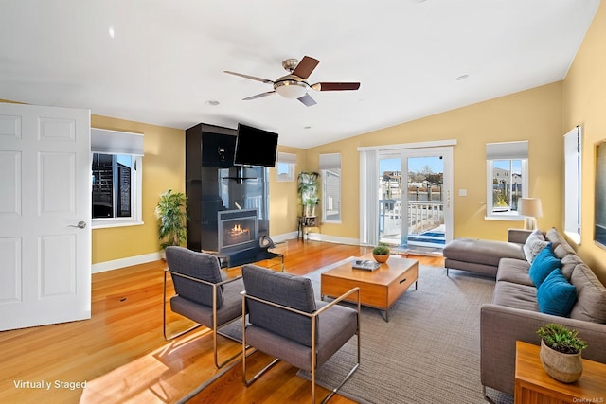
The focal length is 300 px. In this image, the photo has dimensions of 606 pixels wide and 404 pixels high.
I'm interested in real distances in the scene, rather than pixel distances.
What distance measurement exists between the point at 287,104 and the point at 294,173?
3083 mm

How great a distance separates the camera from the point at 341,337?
2061mm

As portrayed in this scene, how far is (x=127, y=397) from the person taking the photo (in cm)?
196

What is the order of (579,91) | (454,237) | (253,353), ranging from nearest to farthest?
(253,353)
(579,91)
(454,237)

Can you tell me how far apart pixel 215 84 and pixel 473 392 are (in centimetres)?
402

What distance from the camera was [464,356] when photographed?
2.40 metres

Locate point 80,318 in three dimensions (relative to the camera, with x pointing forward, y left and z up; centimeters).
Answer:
(310, 231, -121)

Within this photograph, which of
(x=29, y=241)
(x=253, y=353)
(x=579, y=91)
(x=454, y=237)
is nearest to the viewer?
(x=253, y=353)

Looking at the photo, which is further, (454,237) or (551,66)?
(454,237)

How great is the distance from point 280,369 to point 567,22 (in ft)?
15.0

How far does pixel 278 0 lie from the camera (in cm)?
241

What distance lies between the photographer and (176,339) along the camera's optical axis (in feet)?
8.87

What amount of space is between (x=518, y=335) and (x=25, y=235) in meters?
4.19

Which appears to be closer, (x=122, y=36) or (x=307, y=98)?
(x=122, y=36)

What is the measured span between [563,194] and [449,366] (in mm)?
4500

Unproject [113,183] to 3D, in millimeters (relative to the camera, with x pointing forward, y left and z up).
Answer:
(5000, 3181, 317)

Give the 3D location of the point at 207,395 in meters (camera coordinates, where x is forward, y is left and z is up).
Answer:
(1.98, 0.63, -1.28)

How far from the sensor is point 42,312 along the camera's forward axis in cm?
298

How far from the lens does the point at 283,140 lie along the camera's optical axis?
7.02m

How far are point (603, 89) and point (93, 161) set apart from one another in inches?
258

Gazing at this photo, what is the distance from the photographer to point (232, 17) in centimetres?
255

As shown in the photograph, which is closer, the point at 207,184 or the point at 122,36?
the point at 122,36

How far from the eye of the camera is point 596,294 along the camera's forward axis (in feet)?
5.70
